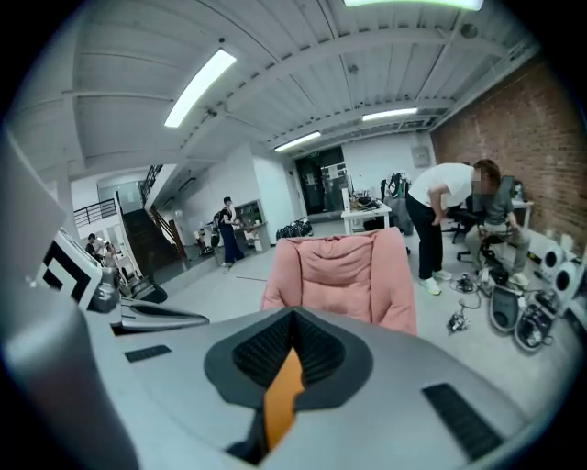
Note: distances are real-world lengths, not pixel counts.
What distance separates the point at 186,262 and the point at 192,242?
2331mm

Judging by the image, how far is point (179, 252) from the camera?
11.626 feet

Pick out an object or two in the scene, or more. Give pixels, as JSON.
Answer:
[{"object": "person", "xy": [440, 212]}]

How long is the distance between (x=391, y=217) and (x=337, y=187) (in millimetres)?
3291

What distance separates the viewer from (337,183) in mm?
4481

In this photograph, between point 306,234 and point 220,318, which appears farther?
point 306,234

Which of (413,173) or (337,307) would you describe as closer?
(337,307)

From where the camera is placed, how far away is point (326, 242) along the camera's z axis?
68.7 cm

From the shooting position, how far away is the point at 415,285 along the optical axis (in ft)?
3.89

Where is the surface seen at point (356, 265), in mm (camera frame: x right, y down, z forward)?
(281, 127, 594)

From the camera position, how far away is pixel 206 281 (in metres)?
2.39

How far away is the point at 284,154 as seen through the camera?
4238mm

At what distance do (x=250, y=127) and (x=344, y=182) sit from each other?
3318 millimetres

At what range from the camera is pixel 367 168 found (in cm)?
390.0

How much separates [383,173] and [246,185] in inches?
162.78

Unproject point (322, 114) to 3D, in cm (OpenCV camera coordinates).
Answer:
(62.0, -276.4, 246.3)

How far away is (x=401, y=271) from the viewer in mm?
431

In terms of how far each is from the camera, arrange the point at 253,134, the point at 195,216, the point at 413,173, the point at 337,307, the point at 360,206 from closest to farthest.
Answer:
the point at 337,307 → the point at 360,206 → the point at 253,134 → the point at 413,173 → the point at 195,216
